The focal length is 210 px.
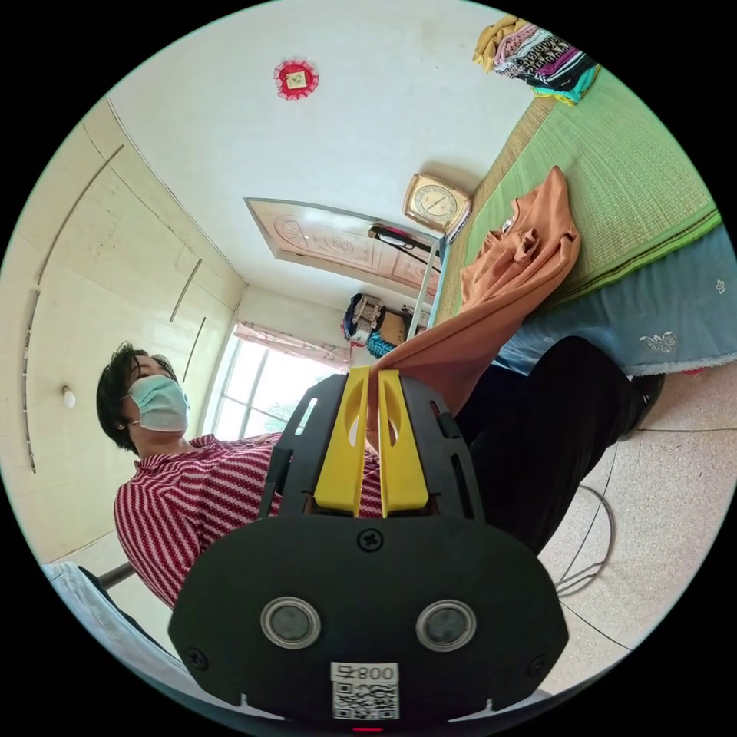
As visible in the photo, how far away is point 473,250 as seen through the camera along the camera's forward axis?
0.746 meters

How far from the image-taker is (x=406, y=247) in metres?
1.376

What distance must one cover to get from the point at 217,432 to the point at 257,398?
1.076m

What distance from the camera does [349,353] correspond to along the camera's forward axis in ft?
9.989

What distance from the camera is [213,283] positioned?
92.29 inches

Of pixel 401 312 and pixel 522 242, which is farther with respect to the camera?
pixel 401 312

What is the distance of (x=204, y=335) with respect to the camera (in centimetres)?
254.2

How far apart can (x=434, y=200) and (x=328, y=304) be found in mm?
2331

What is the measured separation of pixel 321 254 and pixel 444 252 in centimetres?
137.1

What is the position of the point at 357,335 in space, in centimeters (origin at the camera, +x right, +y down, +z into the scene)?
(-13.2, -48.7, 248.3)

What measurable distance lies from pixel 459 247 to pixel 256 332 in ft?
9.853

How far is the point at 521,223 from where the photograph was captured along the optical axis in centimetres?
38.5

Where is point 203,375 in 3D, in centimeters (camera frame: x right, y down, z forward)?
(-259.6, -2.3, 278.9)

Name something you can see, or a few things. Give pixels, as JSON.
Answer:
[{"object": "green mat", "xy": [613, 170]}]

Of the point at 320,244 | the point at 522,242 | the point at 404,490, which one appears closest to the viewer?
the point at 404,490

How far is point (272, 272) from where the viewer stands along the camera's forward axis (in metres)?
2.556

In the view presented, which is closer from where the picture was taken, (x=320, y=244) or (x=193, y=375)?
(x=320, y=244)

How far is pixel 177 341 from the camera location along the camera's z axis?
2065 mm
